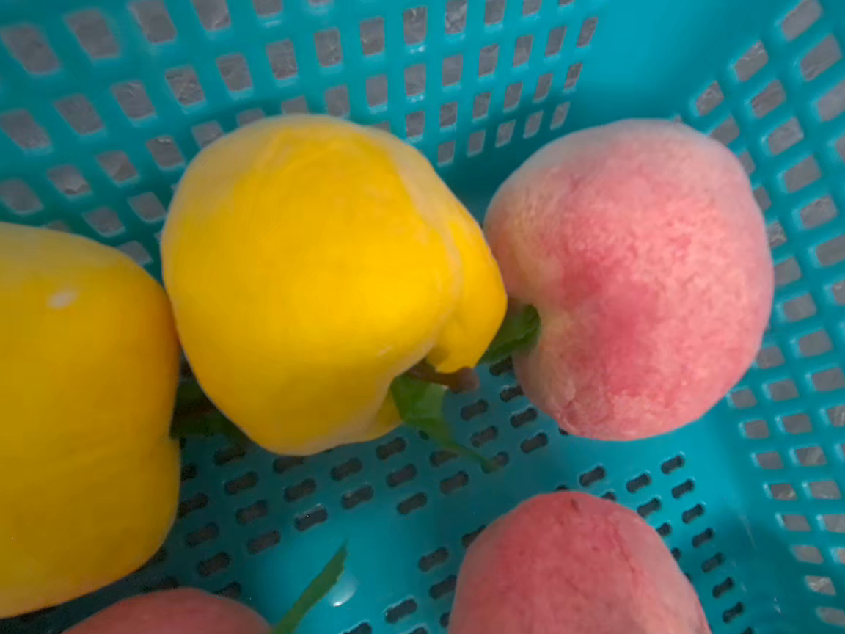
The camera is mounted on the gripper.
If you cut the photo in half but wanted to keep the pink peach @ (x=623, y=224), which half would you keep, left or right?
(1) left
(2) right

(2) right

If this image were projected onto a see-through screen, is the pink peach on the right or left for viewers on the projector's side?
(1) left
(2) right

(2) right

